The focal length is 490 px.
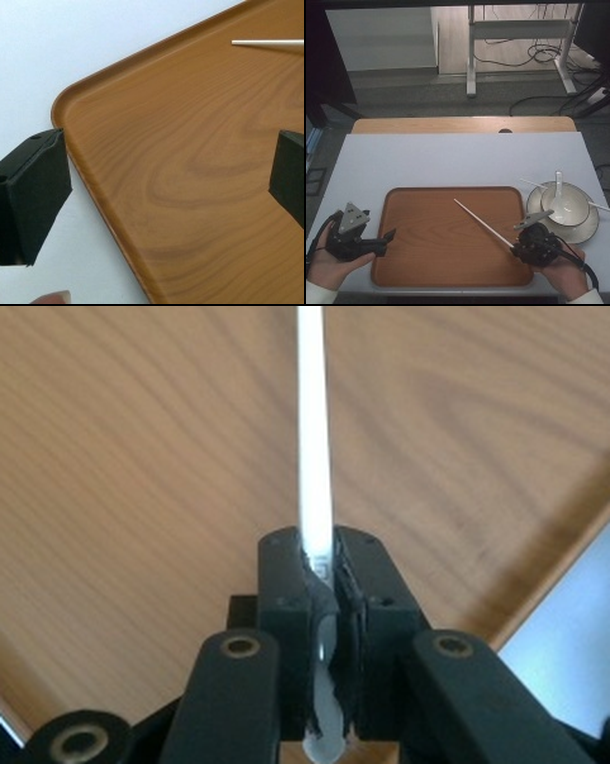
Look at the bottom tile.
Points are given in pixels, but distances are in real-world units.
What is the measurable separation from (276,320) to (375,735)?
0.121m

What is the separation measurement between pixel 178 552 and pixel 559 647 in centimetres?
10.5

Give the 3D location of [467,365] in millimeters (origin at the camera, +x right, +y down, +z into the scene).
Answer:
(46, -49, 143)

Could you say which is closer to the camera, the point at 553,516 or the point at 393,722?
the point at 393,722

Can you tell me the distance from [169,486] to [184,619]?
0.038 meters

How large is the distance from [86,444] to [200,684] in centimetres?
10.6

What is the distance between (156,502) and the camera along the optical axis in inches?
5.43

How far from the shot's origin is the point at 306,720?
0.262 ft

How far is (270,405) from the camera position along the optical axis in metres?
0.142

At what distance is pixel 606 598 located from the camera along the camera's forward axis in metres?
0.133

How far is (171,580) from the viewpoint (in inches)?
5.26

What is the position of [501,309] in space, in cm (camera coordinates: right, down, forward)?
(5.7, -6.6, 14.7)

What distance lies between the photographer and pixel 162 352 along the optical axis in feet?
0.483

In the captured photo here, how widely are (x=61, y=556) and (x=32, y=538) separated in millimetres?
11

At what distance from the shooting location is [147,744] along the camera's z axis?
0.059 meters

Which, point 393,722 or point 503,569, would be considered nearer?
point 393,722

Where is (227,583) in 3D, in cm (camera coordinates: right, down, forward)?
(-2.1, 1.3, 13.3)

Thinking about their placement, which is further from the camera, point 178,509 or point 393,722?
point 178,509

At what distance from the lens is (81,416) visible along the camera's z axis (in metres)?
0.144

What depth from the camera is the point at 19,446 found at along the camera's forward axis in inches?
5.63

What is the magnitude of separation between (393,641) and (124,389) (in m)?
0.114
